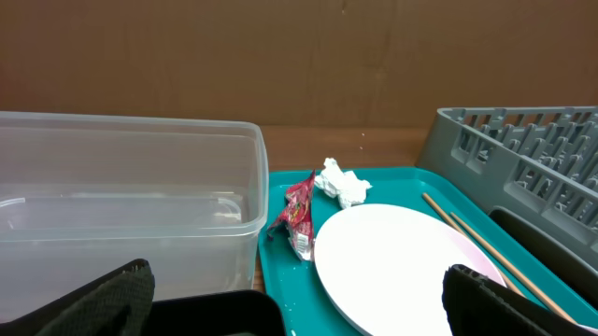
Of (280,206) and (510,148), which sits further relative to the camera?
(510,148)

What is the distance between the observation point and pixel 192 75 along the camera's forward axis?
54.3 centimetres

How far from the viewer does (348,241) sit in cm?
34.0

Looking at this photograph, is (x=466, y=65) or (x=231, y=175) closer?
(x=231, y=175)

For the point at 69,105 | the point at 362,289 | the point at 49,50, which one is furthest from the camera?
the point at 69,105

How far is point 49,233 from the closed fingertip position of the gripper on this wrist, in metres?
0.18

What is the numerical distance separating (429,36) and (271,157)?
0.40m

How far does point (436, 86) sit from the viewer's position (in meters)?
0.66

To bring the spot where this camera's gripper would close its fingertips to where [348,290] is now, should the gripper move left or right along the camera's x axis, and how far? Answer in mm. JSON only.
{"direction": "right", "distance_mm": 45}

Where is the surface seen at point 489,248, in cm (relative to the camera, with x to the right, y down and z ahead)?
(22.6, 9.5, 35.9)

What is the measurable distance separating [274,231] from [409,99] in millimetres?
471

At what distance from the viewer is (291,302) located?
0.27 metres

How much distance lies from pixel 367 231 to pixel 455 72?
0.48 metres

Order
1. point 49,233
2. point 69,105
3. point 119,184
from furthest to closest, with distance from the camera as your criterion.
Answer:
point 69,105 > point 119,184 > point 49,233

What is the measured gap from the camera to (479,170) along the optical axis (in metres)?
0.42

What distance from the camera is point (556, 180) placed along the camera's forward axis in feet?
1.11

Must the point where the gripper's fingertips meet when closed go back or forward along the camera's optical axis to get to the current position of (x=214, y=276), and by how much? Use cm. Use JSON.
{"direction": "forward", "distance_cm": 12.7}

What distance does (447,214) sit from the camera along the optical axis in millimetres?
416

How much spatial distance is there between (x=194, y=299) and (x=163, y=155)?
0.19m

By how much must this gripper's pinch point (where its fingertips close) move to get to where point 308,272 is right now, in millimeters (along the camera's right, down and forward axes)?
(9, 68, 205)

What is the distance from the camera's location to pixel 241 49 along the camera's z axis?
53.8 cm

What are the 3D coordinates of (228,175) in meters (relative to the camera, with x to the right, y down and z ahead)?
(-0.089, 0.008, 0.379)

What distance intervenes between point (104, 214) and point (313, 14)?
17.66 inches

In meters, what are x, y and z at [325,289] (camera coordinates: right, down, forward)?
(0.023, 0.108, 0.270)

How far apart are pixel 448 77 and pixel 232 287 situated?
0.63 meters

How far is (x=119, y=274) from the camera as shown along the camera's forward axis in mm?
79

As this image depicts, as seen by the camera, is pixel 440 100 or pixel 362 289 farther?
pixel 440 100
